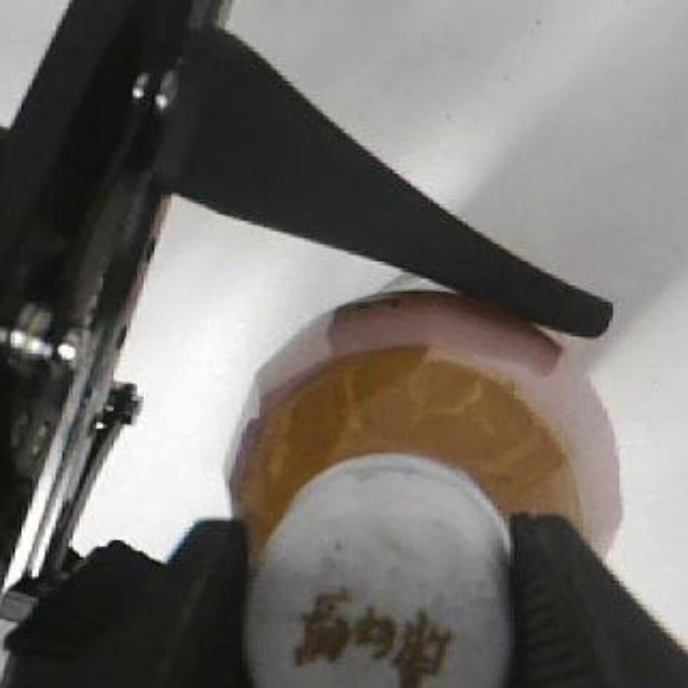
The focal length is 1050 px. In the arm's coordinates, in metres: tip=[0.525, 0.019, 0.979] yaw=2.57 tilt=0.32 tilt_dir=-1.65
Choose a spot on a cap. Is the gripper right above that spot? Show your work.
Cap: pixel (376, 633)
Going straight down, the gripper lands at: (383, 595)
Error right in the picture ≈ 0.001 m
Error up in the picture ≈ 0.002 m
Picture right, in the arm's axes = (cos(yaw), sin(yaw)) = (cos(2.57), sin(2.57)) = (-0.841, 0.541)
Picture up, in the arm's axes = (-sin(yaw), cos(yaw)) = (-0.541, -0.841)
Move = error right × picture right + error up × picture up = 0.001 × (-0.841, 0.541) + 0.002 × (-0.541, -0.841) = (-0.002, -0.001) m
Goal = tip + move = (0.525, 0.019) + (-0.002, -0.001) = (0.523, 0.018) m
Distance to move = √((-0.002)² + (-0.001)²) = 0.002 m
Lined up (within 0.02 m)? 0.002 < 0.02, so yes
